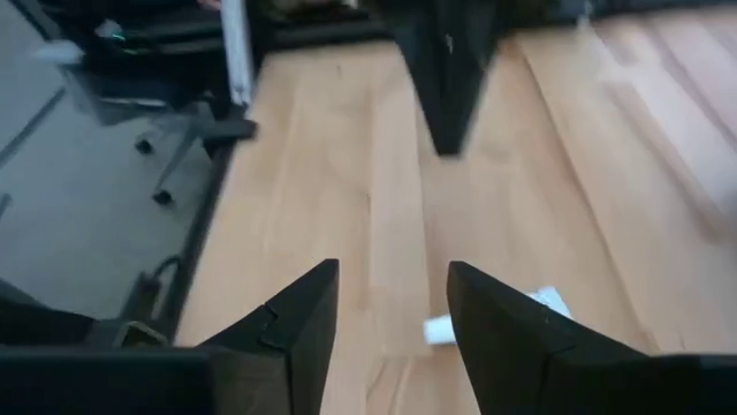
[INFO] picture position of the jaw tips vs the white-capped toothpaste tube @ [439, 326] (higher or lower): higher
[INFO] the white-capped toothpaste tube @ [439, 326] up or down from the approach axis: down
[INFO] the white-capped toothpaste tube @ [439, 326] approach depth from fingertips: 10.9cm
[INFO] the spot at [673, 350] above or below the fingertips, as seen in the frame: below
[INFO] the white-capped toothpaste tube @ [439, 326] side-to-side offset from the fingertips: right by 3.9cm
